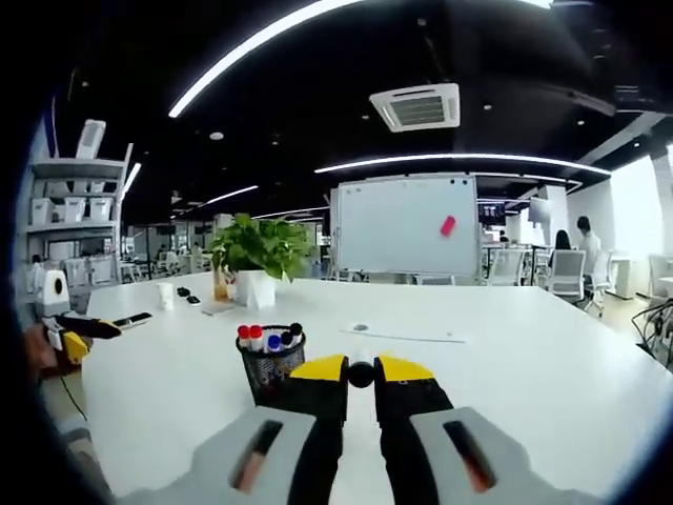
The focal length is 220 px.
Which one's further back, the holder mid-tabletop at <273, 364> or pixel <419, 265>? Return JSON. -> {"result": "pixel <419, 265>"}
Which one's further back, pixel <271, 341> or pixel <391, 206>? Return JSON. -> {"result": "pixel <391, 206>"}
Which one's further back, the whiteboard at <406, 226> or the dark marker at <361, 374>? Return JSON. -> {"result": "whiteboard"}
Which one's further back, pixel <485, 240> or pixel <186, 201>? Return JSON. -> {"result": "pixel <186, 201>"}
